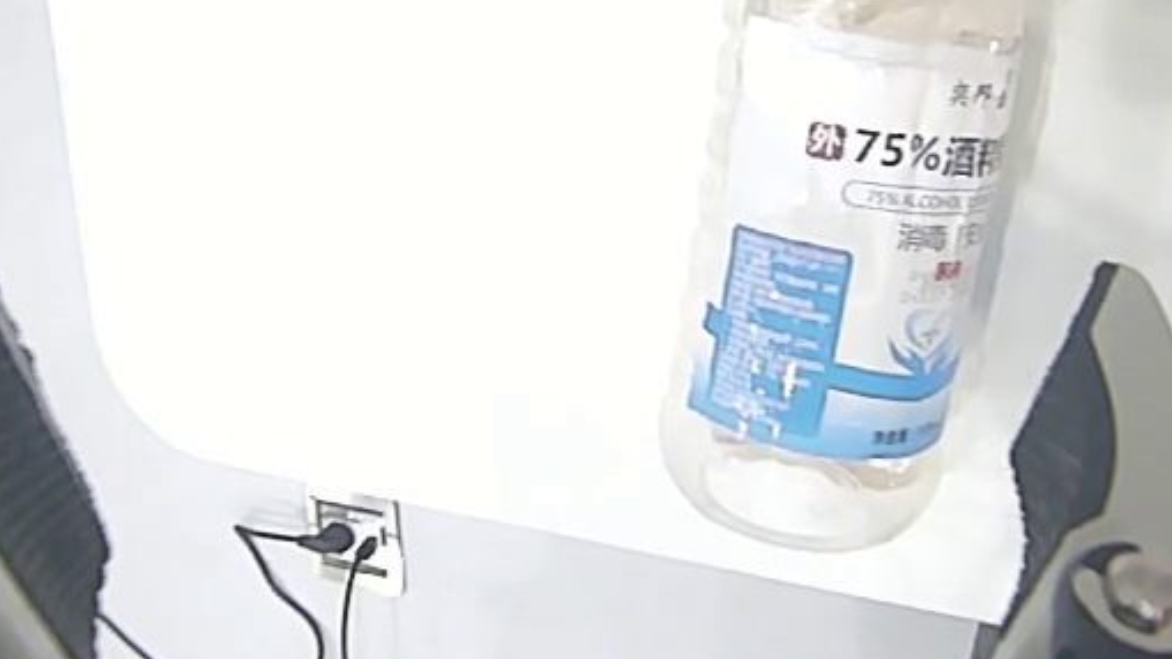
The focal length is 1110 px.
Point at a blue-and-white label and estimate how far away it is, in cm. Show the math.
Pixel: (869, 155)
Edges: (816, 455), (883, 41)
Span in the image = sqrt((883 - 816)**2 + (455 - 41)**2) = 419 px
Real span ~ 8.8 cm
Distance = focal length * real span / span in the image = 1110 * 8.8 / 419 = 23.3 cm
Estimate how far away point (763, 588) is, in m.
0.983
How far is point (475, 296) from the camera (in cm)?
33.5
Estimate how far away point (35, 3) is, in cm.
118.7
